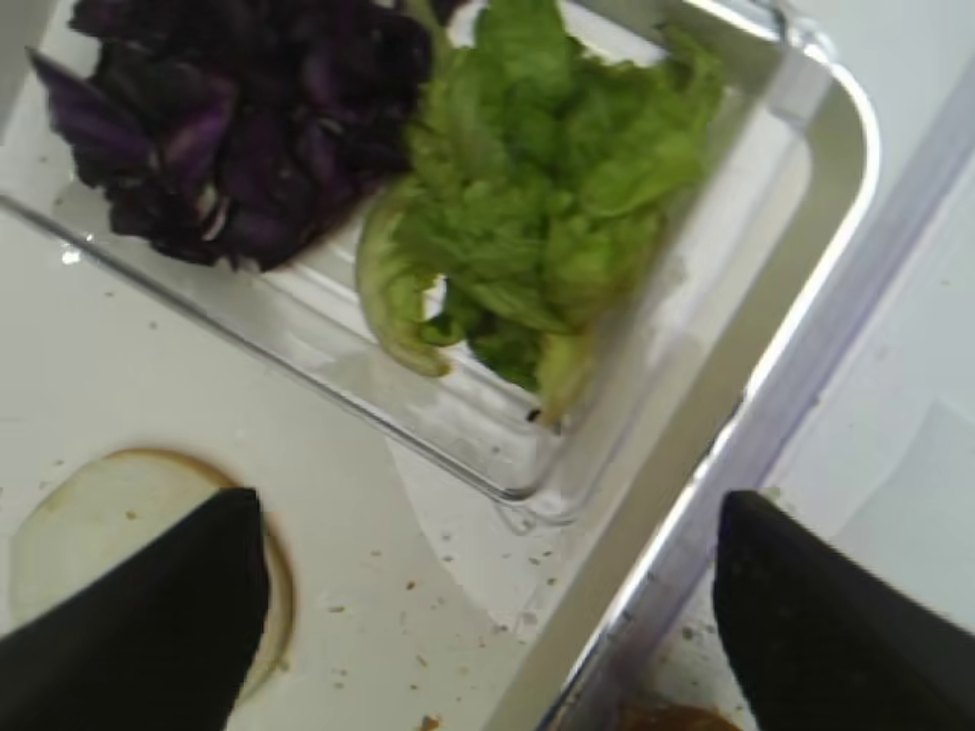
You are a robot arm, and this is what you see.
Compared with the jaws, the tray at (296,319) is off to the left.
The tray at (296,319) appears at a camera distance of 24.2 centimeters.
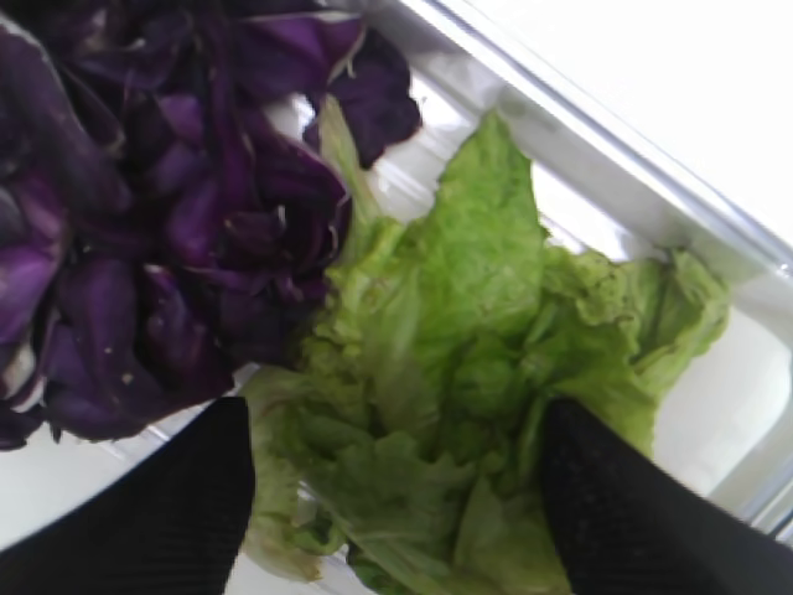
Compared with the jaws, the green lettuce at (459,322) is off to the right.
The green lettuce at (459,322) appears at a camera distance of 11.3 centimeters.
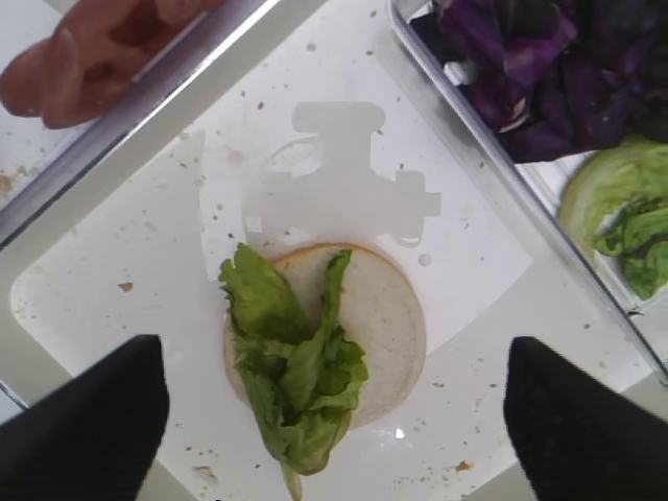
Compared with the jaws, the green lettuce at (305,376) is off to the left.
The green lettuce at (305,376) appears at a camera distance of 21.1 centimeters.
